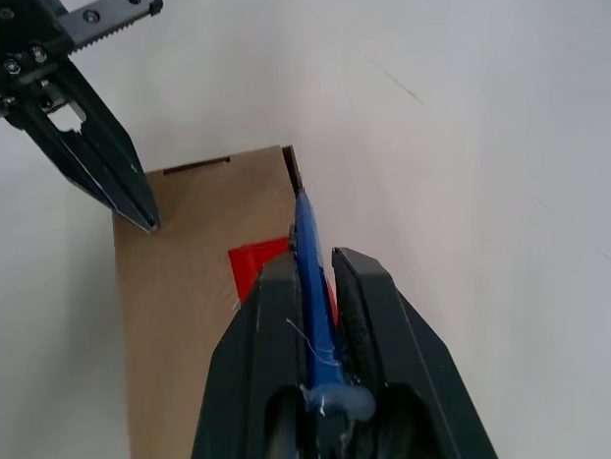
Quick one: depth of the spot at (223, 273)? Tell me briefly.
Roughly 0.175 metres from the viewpoint.
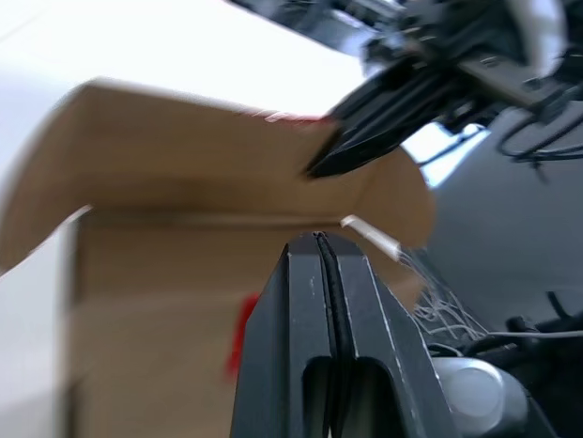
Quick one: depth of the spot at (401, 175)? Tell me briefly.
Roughly 0.201 metres from the viewpoint.
